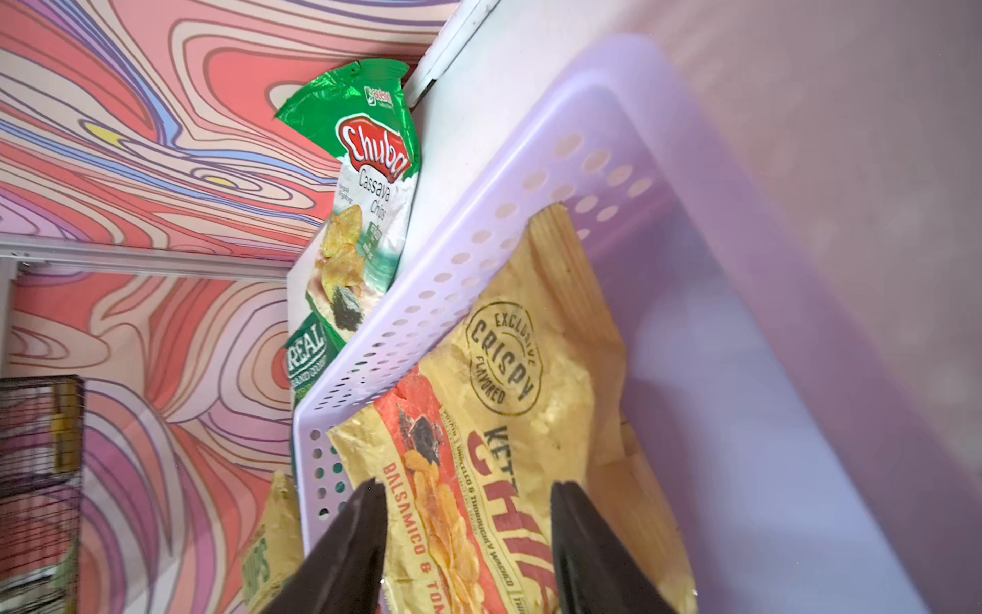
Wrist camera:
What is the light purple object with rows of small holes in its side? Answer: It is a plastic basket.
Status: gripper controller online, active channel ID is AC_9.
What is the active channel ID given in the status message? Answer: The active channel ID is AC_9.
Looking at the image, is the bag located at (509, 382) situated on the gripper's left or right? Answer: Right.
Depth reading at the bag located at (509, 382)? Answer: 14.6 centimetres.
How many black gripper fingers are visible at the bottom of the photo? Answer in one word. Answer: Two
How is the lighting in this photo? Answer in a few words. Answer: Bright, slightly hazy.
